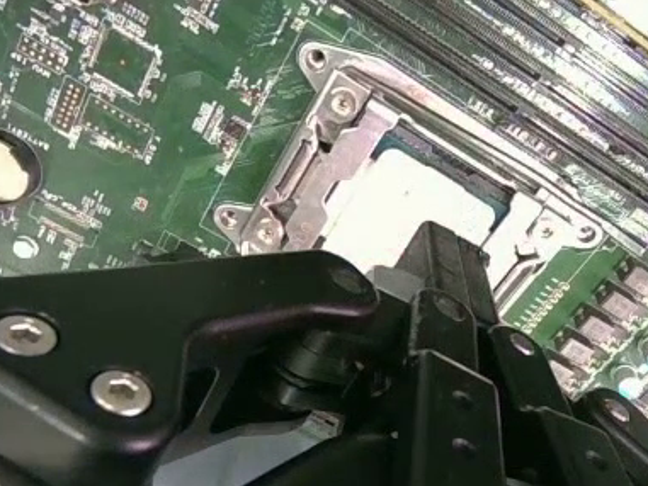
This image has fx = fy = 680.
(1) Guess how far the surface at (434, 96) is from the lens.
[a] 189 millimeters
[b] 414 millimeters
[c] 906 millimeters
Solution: [a]
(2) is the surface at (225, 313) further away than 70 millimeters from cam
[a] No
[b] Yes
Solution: [b]
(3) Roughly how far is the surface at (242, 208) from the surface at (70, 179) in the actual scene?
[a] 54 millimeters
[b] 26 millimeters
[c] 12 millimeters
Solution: [a]
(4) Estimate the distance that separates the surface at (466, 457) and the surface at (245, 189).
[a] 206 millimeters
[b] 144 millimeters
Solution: [b]
